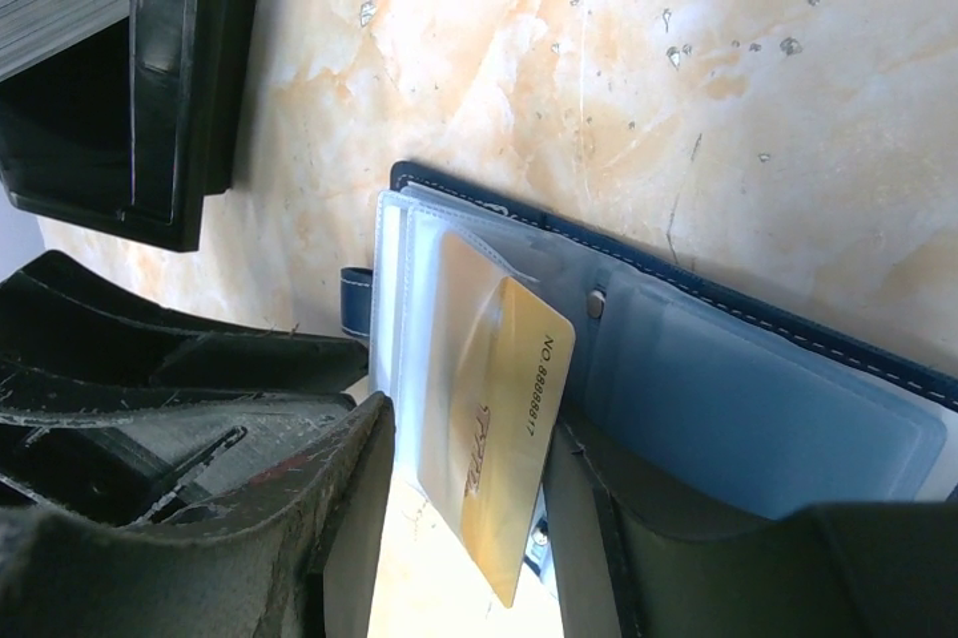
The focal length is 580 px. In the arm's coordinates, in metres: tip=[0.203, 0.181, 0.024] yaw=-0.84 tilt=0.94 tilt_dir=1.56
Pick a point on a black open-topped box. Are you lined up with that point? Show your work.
Black open-topped box: at (105, 126)
Spot straight below the gripper: (469, 401)
Gap right in the picture: about -0.221 m
Gap up in the picture: about 0.072 m
Picture right, in the arm's axes = (cos(yaw), sin(yaw)) = (cos(-0.84), sin(-0.84)) = (0.667, -0.745)
Picture up, in the arm's axes = (-sin(yaw), cos(yaw)) = (0.745, 0.667)
Move = gap right * picture right + gap up * picture up = -0.221 * (0.667, -0.745) + 0.072 * (0.745, 0.667) = (-0.094, 0.213) m
New position = tip + move = (0.203, 0.181) + (-0.094, 0.213) = (0.109, 0.394) m
Length of the move = sqrt((-0.094)^2 + 0.213^2) = 0.233 m
Lined up (within 0.02 m)? 0.233 >= 0.02, so no
